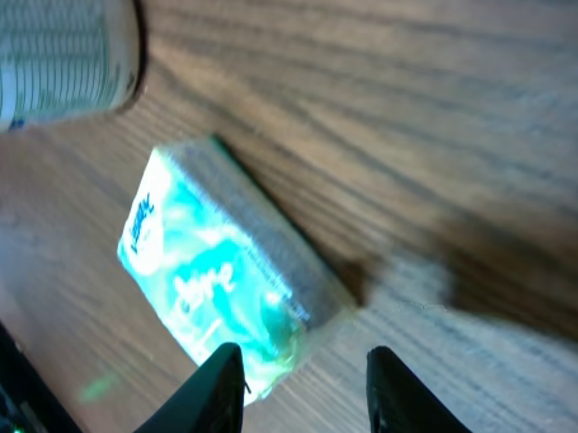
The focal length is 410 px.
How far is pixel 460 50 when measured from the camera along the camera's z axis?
0.083 metres

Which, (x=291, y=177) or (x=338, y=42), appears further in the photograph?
(x=291, y=177)

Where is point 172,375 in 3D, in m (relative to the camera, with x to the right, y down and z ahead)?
(-0.062, 0.084, 0.222)

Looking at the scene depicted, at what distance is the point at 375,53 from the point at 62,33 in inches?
3.74

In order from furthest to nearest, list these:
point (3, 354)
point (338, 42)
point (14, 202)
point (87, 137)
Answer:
point (3, 354) > point (14, 202) > point (87, 137) > point (338, 42)

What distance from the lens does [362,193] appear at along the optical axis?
0.358 feet

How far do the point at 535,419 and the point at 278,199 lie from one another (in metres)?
0.090

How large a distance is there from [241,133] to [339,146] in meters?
0.037

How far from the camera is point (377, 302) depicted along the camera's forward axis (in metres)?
0.117

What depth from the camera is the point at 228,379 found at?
0.081 metres

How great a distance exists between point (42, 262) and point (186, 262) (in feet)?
0.751

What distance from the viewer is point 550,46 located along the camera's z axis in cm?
7.3

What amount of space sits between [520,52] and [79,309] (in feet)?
0.962

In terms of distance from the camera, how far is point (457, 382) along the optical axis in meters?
0.108

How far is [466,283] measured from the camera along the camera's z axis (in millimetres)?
98

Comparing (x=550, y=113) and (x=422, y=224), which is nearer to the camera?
(x=550, y=113)

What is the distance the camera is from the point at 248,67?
0.122 metres

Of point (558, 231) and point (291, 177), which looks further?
point (291, 177)

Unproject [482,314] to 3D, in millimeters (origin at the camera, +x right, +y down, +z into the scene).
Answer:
(47, 24, 98)

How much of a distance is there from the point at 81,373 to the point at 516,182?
34.8cm

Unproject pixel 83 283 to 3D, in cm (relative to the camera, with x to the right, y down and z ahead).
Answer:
(-12.8, 4.2, 26.3)

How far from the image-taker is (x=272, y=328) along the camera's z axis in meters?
0.113

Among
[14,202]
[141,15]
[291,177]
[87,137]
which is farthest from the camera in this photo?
[14,202]
